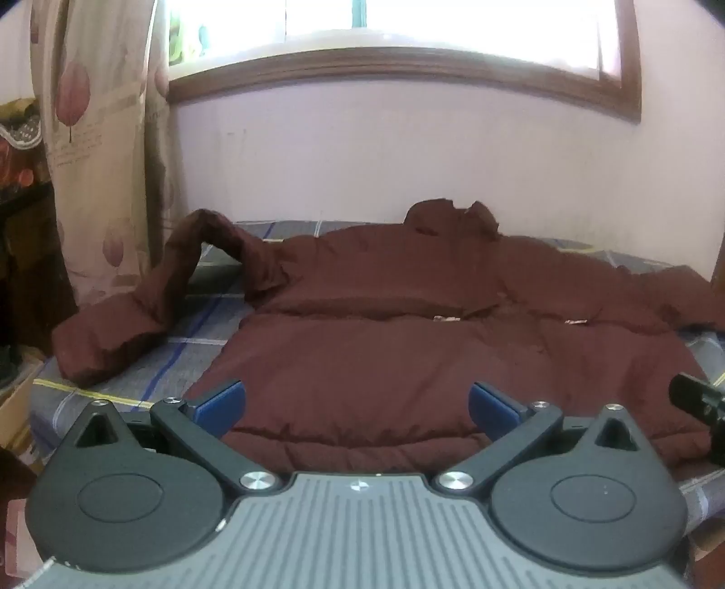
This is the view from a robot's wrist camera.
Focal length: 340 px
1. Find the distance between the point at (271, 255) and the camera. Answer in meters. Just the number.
0.438
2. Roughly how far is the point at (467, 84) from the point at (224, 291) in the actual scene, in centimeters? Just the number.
63.5
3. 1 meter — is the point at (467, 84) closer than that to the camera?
Yes.
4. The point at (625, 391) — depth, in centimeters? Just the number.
22.8
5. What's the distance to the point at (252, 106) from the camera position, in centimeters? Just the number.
65.5
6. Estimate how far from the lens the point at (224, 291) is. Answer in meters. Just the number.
0.453
